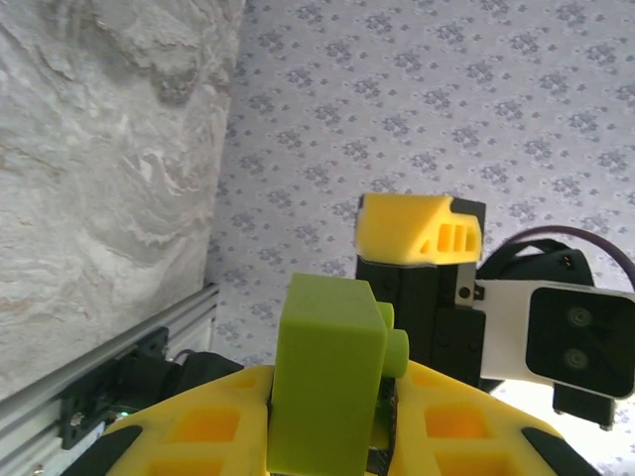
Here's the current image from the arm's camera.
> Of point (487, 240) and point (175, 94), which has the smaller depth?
Comparing point (487, 240) and point (175, 94), the smaller distance from the camera belongs to point (175, 94).
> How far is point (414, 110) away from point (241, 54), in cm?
distance from point (414, 110) to point (241, 54) is roughly 34.5cm
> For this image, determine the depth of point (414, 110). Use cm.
The distance between the lens and point (414, 110) is 71.9cm.
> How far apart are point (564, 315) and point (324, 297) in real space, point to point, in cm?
Measured in 3D, the distance from point (564, 315) to point (324, 297) is 14.1cm.
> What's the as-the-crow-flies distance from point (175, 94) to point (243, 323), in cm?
The 3D distance between point (175, 94) and point (243, 323) comes to 47.9cm.
